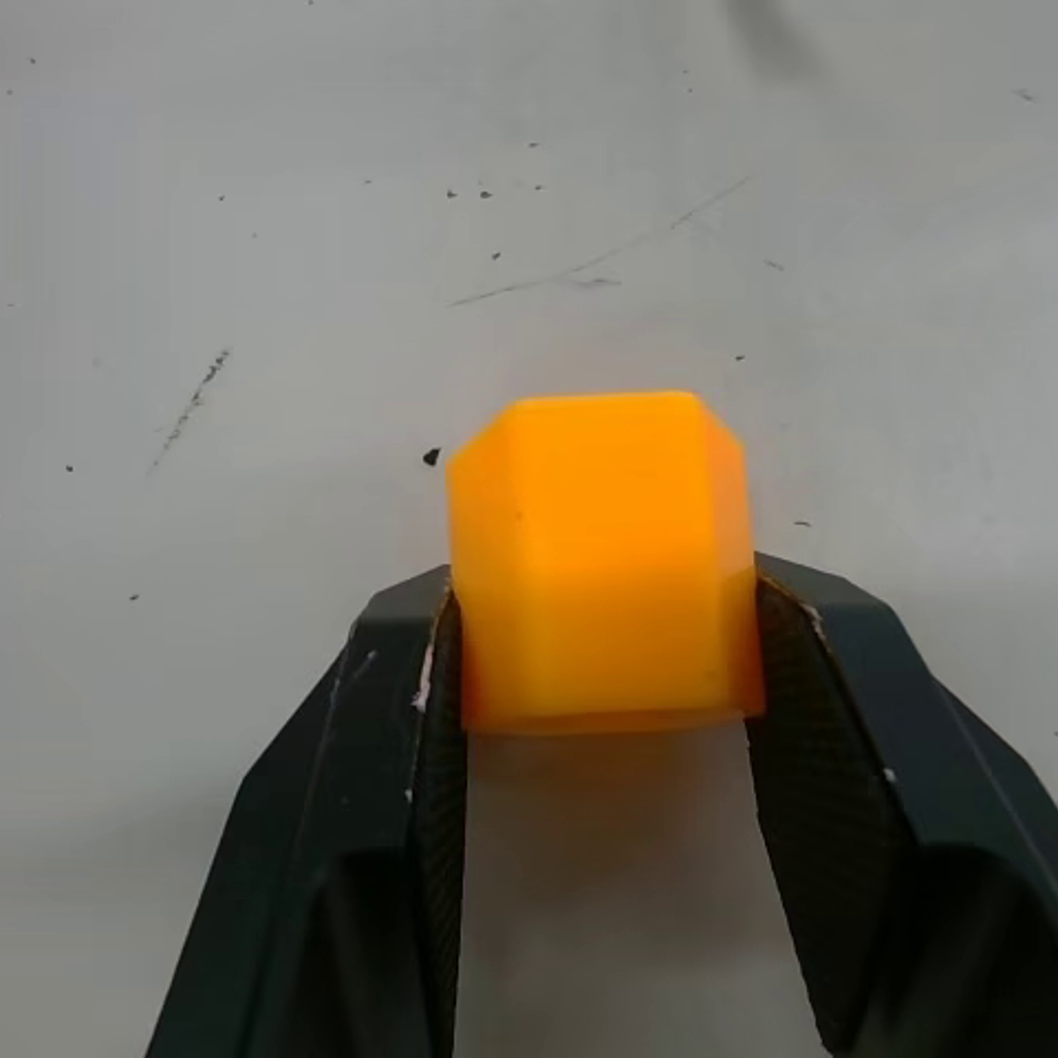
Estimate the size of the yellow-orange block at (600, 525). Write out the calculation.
Physical span ≈ 3.1 cm
Opposite edges: (592, 397), (613, 727)
Apparent span = √((613 - 592)² + (727 - 397)²) = 331 px
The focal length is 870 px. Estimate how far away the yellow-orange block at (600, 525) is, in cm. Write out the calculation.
Distance from the camera = focal length · physical span / apparent span = 870 · 3.1 / 331 = 8.1 cm
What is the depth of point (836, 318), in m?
0.114
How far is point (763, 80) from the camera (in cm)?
12.8
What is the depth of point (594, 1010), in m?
0.083
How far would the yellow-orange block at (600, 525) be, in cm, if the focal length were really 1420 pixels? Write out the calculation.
Distance from the camera = focal length · physical span / apparent span = 1420 · 3.1 / 331 = 13.3 cm
